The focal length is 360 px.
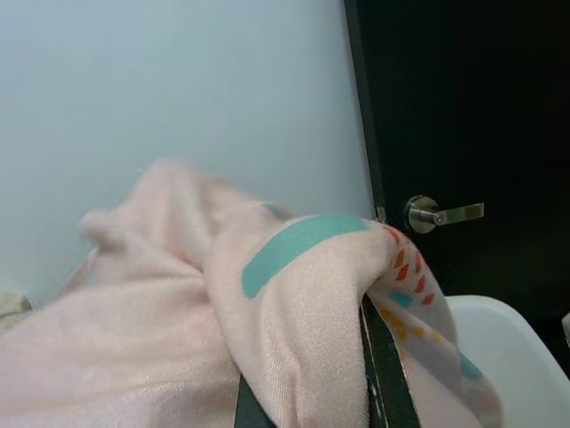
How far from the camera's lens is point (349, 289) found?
67mm

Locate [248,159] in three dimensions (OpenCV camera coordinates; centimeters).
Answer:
(-6.5, -8.6, 60.1)

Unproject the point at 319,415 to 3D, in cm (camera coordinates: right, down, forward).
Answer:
(0.6, 3.7, 6.5)

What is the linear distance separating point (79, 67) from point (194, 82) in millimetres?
160

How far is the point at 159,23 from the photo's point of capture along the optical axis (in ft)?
1.765

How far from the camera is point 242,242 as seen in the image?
0.326 feet

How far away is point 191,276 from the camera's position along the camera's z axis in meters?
0.113

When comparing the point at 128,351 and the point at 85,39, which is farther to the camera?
the point at 85,39

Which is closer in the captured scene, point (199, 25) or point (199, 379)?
point (199, 379)

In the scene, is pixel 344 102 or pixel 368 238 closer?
pixel 368 238

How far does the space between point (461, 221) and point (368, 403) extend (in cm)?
68.2

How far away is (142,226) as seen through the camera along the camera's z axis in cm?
15.1

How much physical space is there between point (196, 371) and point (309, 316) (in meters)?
0.038

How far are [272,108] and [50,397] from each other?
0.555 meters

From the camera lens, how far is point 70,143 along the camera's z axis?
53.7 centimetres

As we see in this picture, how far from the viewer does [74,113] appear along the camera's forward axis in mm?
529

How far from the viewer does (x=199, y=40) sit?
55.6 centimetres

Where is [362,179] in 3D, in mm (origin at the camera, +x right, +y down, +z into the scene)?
(134, -58, 662)

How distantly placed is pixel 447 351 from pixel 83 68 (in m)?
0.586

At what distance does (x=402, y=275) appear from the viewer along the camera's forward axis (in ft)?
0.336

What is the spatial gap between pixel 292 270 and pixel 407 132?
1.987 ft
